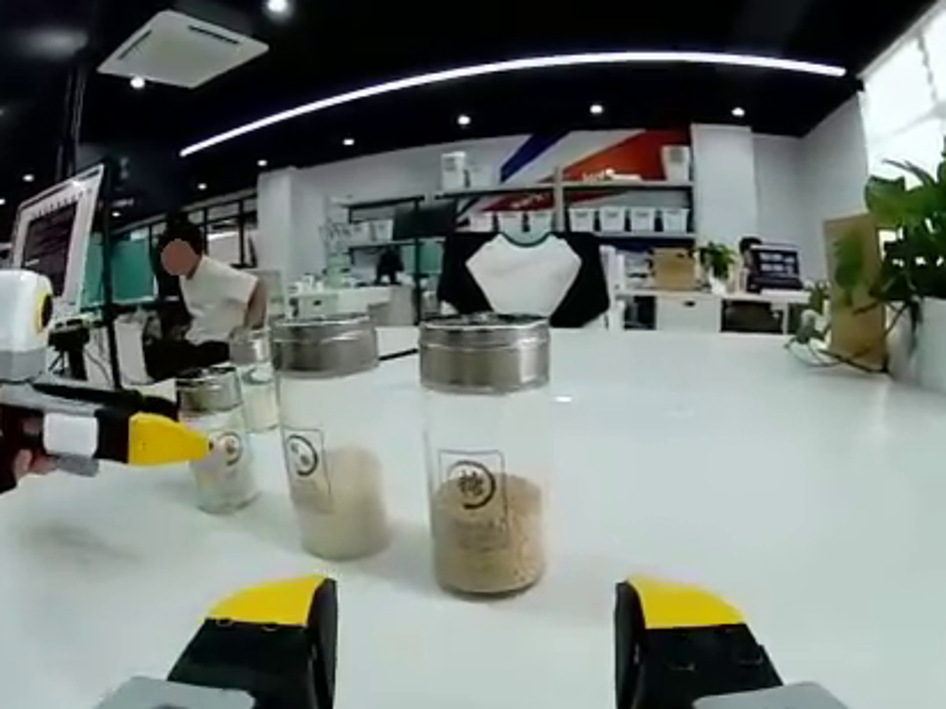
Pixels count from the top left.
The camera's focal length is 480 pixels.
The ribbed steel cap at (483,354) measures 1.1 inches across.
